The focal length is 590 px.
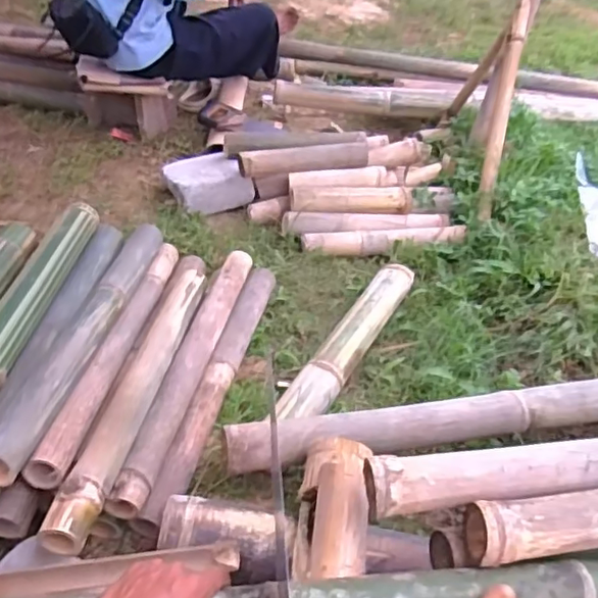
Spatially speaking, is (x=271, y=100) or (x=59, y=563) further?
(x=271, y=100)

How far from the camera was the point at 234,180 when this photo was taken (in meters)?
1.54

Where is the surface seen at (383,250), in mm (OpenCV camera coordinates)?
(208, -120, 1459)

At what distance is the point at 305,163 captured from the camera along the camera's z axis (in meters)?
1.52

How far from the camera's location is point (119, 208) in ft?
5.01

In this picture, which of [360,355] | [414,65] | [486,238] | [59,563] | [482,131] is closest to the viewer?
[59,563]

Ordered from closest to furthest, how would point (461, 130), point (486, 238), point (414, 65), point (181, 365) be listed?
point (181, 365), point (486, 238), point (461, 130), point (414, 65)

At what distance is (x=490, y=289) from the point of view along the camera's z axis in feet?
4.31

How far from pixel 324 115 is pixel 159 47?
2.428 feet

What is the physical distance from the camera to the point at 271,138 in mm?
1634

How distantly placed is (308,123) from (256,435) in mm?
1654

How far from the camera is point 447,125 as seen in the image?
2050mm

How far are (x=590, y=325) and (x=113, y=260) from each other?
0.95 metres

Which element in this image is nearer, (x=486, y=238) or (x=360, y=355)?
(x=360, y=355)

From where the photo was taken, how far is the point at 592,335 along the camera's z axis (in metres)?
1.18

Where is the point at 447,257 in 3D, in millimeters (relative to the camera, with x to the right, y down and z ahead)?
(362, -101, 1440)

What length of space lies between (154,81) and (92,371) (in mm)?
1210

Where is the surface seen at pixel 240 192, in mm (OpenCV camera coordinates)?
(-154, -279, 1545)

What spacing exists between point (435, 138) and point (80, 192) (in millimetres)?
1150

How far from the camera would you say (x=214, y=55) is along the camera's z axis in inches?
73.52

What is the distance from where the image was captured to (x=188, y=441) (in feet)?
3.01

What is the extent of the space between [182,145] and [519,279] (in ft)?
3.66

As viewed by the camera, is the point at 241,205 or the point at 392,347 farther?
the point at 241,205
